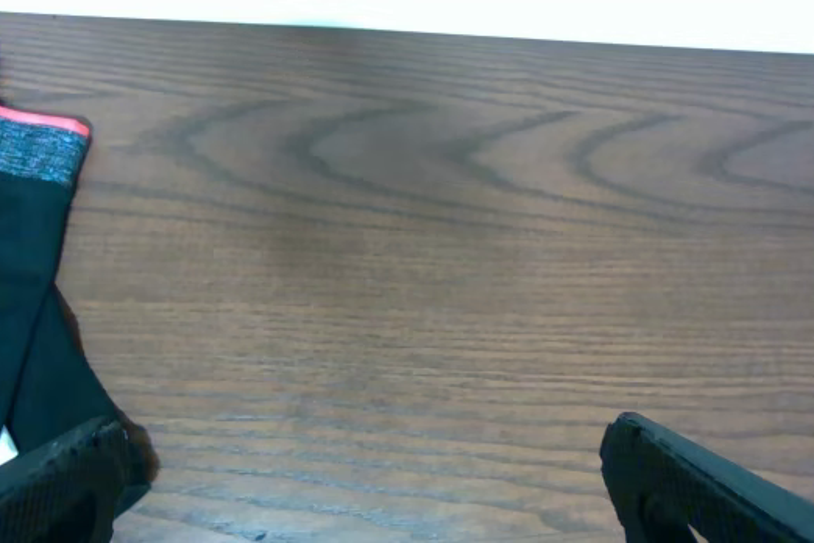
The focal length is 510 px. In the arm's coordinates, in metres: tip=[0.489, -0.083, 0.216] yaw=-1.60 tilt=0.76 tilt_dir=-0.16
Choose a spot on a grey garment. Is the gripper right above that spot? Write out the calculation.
Grey garment: at (25, 150)
Where the gripper would land: (322, 424)
Error right in the image ≈ -0.195 m
Error up in the image ≈ 0.164 m
Image right, in the arm's axes = (cos(yaw), sin(yaw)) = (cos(-1.60), sin(-1.60)) = (-0.029, -1.000)
Image up, in the arm's axes = (-sin(yaw), cos(yaw)) = (1.000, -0.029)
Move = error right * image right + error up * image up = -0.195 * (-0.029, -1.000) + 0.164 * (1.000, -0.029) = (0.170, 0.190) m
Goal = tip + move = (0.489, -0.083) + (0.170, 0.190) = (0.659, 0.107) m
Distance to move = sqrt(0.170^2 + 0.190^2) = 0.255 m
Lined up (within 0.02 m)? 0.255 >= 0.02, so no
